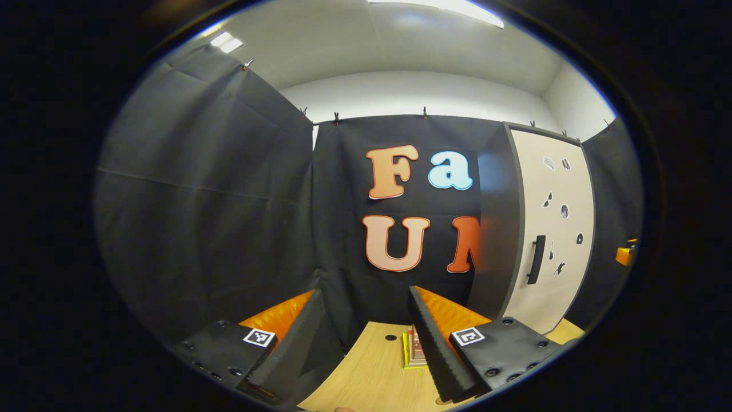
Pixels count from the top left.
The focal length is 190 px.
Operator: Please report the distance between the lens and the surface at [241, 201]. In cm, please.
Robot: The surface at [241, 201] sits about 53.8 cm away.
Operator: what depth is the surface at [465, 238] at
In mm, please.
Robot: Roughly 795 mm.
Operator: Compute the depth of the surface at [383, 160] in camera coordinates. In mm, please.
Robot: Estimated at 980 mm.
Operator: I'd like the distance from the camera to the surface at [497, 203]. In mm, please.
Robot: The depth is 502 mm.
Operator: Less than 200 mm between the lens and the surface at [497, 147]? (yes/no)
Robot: No
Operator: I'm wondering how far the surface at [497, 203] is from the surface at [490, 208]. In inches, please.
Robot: Around 2.7 in, point to point.
